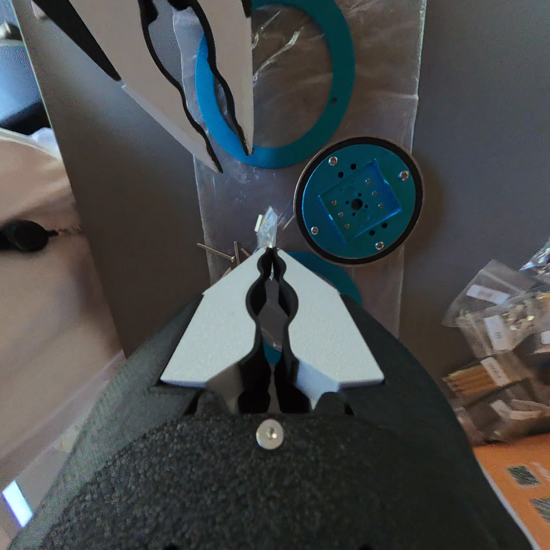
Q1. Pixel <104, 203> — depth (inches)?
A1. 8.7 inches

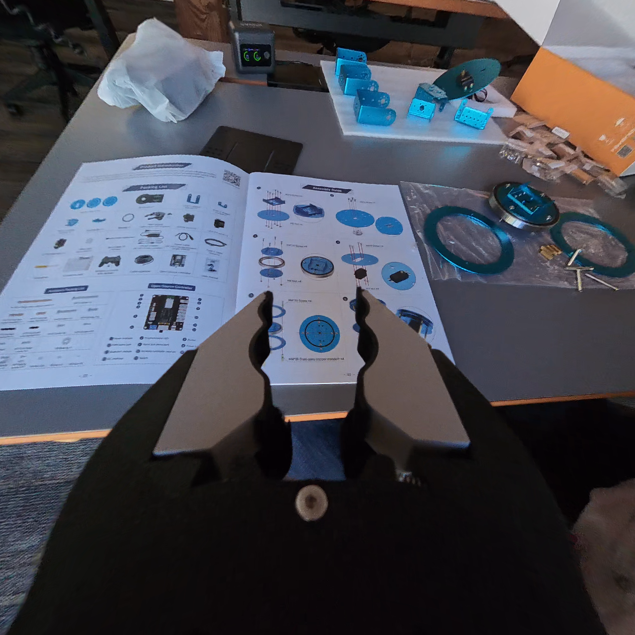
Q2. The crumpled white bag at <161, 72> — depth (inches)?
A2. 14.4 inches

